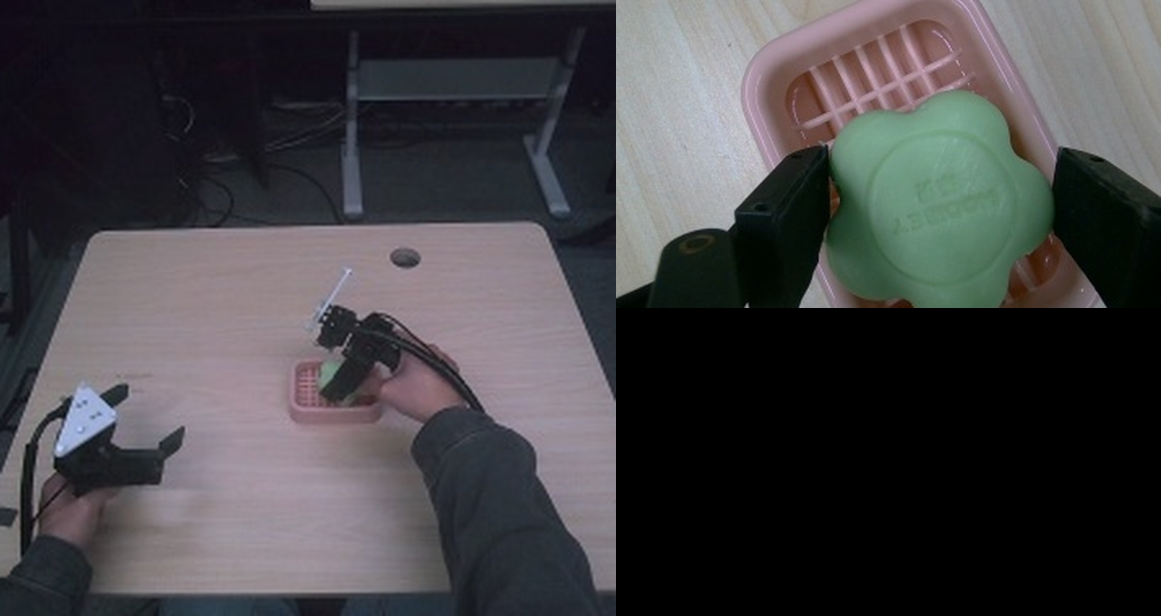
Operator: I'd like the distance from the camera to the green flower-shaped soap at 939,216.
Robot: about 90 mm
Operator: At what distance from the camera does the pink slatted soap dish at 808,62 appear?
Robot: about 116 mm
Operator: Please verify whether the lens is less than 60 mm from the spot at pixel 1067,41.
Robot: no
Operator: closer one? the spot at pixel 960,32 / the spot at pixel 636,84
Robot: the spot at pixel 960,32
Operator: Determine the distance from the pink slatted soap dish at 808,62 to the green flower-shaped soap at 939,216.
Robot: about 66 mm
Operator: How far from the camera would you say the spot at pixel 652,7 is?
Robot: about 151 mm
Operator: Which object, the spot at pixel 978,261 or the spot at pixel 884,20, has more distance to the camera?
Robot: the spot at pixel 884,20
